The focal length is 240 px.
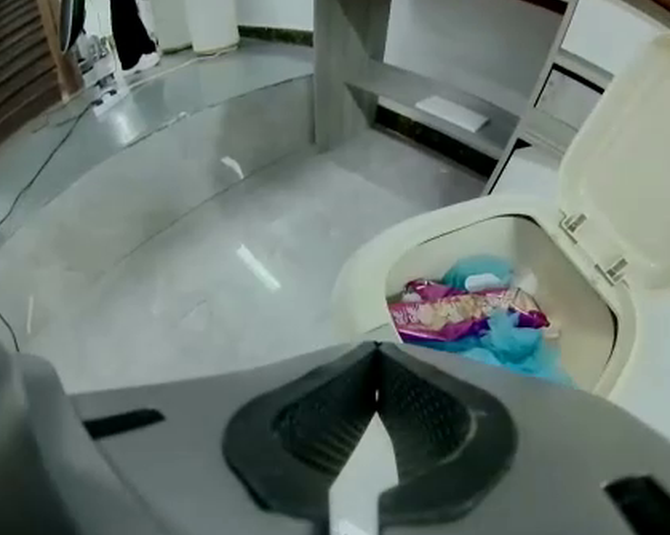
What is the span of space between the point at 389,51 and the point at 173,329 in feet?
3.958

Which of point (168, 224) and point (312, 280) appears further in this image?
point (168, 224)

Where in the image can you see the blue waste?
(518,342)

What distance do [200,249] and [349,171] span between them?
568mm

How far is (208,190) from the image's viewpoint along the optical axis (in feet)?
2.511

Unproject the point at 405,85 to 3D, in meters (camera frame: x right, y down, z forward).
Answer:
(0.214, -0.607, 0.637)

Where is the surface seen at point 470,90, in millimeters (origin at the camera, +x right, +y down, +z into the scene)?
(469, -635, 626)

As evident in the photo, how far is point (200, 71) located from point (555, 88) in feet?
4.318

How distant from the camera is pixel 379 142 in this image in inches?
37.71

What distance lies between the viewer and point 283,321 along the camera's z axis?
22.75 inches

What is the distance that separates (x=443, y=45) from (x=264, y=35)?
129.9cm

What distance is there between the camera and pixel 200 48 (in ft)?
3.313

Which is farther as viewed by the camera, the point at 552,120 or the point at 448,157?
the point at 448,157

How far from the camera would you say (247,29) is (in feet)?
4.045

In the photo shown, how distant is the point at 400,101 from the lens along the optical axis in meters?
0.617

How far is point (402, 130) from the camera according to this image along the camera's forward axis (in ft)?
3.192

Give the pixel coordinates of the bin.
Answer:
(350,280)

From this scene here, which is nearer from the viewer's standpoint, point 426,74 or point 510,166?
point 510,166

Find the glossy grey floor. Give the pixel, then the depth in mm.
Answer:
(175,259), 674 mm

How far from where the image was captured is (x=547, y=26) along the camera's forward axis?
30.3 centimetres
